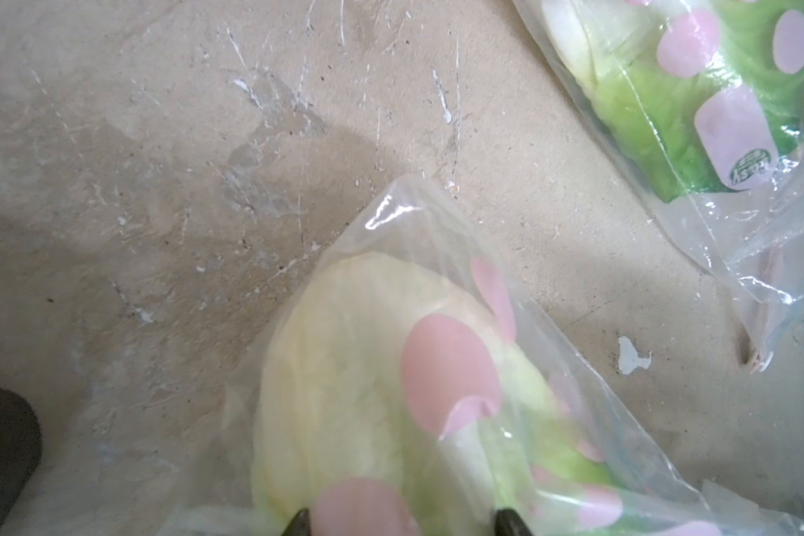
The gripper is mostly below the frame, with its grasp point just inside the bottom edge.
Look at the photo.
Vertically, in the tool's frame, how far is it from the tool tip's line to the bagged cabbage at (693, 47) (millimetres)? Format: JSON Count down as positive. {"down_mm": -105}
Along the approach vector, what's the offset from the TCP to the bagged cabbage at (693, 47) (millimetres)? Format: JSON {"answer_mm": 150}
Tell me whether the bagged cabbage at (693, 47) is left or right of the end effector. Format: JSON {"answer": "right"}
